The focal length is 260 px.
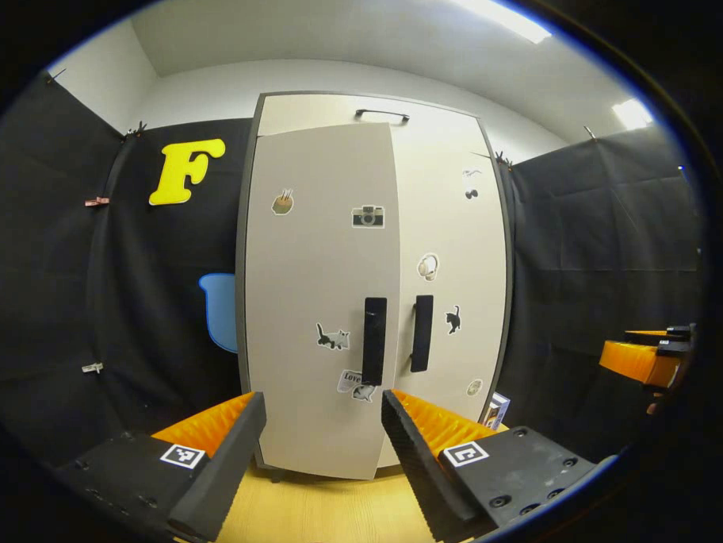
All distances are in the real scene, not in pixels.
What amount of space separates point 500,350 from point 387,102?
2.219ft

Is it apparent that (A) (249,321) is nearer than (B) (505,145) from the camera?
Yes

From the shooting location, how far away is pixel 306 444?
1.232ft

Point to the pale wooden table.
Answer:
(323,519)

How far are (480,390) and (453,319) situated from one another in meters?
0.208

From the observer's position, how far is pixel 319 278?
376 millimetres

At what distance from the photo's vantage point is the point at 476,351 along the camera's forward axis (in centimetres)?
44.9

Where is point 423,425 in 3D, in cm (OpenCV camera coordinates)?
(3.2, 8.0, 9.6)

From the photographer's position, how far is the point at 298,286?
1.261 feet

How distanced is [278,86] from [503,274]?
1.282 m

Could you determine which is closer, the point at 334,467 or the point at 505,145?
the point at 334,467

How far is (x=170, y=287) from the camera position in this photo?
74.3 cm

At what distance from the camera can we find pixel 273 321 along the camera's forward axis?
0.392m

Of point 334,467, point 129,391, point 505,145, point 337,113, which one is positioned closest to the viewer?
point 334,467

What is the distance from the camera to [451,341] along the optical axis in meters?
0.439

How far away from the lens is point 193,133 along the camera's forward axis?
77.0 cm

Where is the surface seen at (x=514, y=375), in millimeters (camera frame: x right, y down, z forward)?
(733, 523, 925)

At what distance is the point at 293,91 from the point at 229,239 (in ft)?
2.018

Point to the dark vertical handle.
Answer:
[374, 340]

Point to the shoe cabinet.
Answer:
(371, 289)
